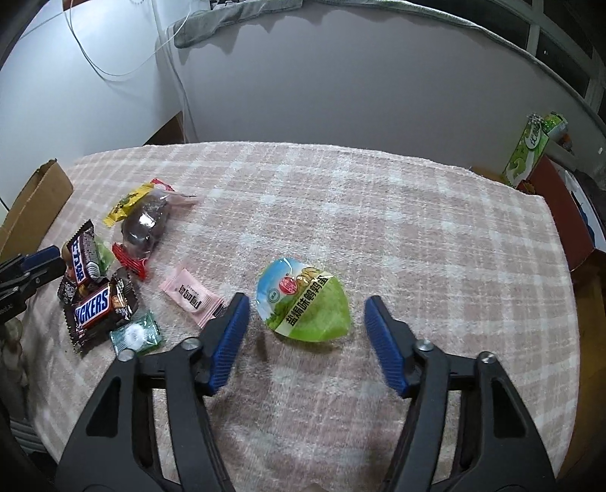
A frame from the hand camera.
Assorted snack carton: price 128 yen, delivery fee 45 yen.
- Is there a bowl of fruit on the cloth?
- No, there is no bowl of fruit on the cloth.
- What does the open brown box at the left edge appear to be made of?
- Cardboard
- Find the real distance, not the image one, between the green wrapper at (135, 334) and the pink sachet at (193, 298).
- approx. 0.051 meters
- Does the pink sachet at (193, 298) lie beyond 0.3 meters of the camera?
- no
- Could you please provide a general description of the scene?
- A gripper with two dark fingers and blue pads is positioned over a surface covered with a checked cloth. Several wrapped sweets and snacks lie on the cloth, with one colourful packet situated between the fingers. A pale wall stands behind the surface, and boxes are visible at the sides.
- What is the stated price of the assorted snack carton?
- 128 yen
- What's the z-distance of the pink-and-white plaid blanket at (378, 211) from the camera?
- approx. 0.162 meters
